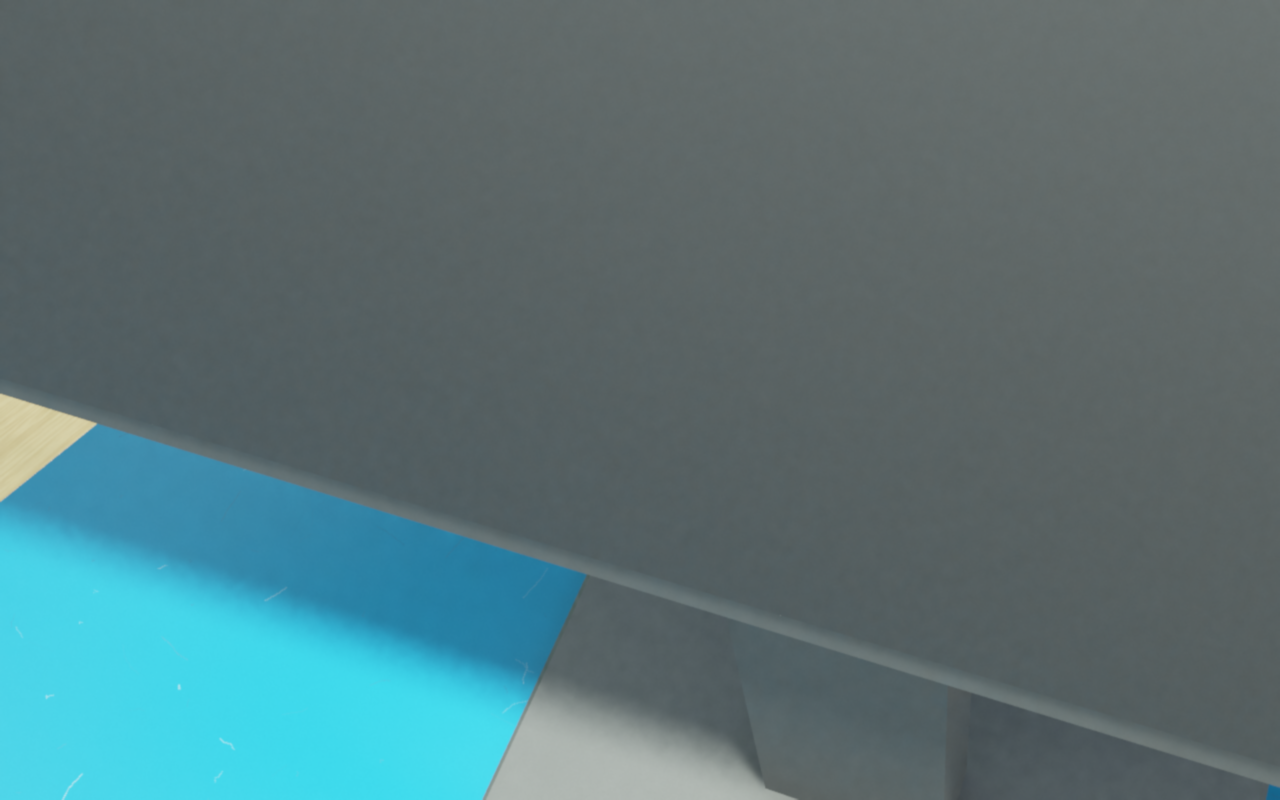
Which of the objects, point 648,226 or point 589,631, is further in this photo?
point 589,631

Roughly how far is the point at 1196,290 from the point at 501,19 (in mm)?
100

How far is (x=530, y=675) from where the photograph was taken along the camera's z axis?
1.716ft

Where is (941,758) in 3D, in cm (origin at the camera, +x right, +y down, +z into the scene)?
(7.7, 9.2, 40.4)

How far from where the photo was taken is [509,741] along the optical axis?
1.648 ft

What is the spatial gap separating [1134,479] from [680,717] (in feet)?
0.887

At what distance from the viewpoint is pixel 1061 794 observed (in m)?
0.465

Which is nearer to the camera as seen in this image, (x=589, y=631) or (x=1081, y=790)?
(x=1081, y=790)

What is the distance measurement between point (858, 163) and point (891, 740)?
231 mm

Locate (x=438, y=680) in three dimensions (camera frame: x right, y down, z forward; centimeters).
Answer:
(-6.7, 9.4, 52.7)

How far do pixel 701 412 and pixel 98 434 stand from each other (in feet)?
1.275

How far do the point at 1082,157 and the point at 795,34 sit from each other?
0.039 m

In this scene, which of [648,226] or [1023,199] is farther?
[648,226]

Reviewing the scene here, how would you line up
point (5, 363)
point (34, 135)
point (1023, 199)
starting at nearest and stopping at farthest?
point (1023, 199) < point (34, 135) < point (5, 363)

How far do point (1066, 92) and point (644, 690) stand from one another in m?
0.344

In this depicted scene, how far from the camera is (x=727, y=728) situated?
0.492 metres

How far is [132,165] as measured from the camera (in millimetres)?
293

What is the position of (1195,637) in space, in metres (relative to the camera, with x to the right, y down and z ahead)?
(0.099, 0.042, 0.282)

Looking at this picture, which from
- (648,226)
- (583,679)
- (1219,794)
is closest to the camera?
(648,226)

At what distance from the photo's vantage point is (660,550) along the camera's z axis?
34.2 cm

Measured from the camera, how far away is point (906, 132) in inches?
8.05

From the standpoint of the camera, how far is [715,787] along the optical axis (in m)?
0.482

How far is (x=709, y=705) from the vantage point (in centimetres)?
49.7
